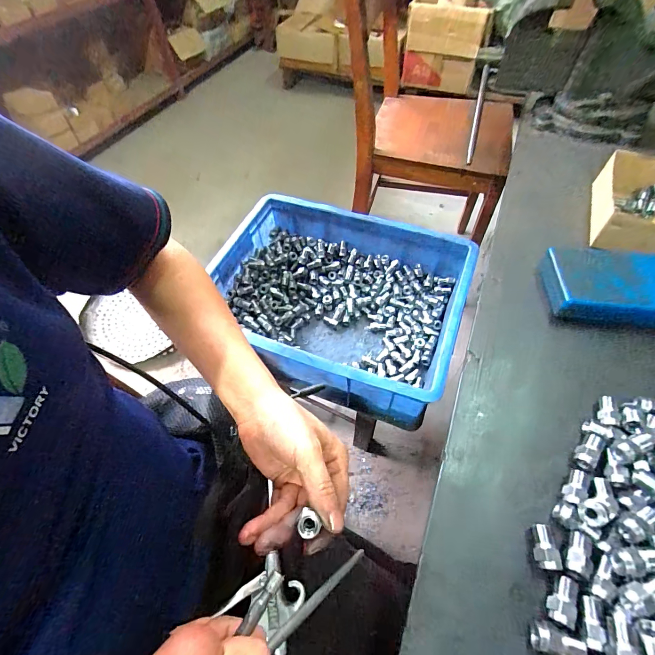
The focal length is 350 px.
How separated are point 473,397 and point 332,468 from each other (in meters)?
0.16

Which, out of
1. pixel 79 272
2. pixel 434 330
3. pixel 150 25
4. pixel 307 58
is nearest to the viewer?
pixel 79 272

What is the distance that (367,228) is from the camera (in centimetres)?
62.8

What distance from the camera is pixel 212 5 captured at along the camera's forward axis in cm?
200.6

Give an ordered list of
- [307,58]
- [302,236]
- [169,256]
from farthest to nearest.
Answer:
[307,58], [302,236], [169,256]

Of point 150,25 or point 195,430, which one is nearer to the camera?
point 195,430

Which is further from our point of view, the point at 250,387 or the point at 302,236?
the point at 302,236

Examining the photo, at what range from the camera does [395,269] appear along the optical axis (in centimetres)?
64.5

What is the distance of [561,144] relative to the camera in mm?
613

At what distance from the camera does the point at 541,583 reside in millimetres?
251

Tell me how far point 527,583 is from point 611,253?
1.189 ft

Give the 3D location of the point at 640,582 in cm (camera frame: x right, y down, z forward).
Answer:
(20.7, 16.9, 22.8)

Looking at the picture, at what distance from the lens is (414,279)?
2.096 feet

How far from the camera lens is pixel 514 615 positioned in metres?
0.24

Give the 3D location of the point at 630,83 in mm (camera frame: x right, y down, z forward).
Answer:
(517, -417, 589)

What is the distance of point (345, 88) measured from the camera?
2.25 m

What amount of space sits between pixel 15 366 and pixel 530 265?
1.620 ft

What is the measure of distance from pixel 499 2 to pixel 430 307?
6.065 feet

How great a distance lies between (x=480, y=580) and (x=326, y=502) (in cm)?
13.4

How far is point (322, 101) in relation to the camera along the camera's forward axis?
240.2 cm

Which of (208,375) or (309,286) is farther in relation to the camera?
(309,286)

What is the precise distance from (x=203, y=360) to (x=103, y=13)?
232.9cm

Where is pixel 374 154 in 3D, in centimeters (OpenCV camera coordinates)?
(11.7, -43.1, 86.1)
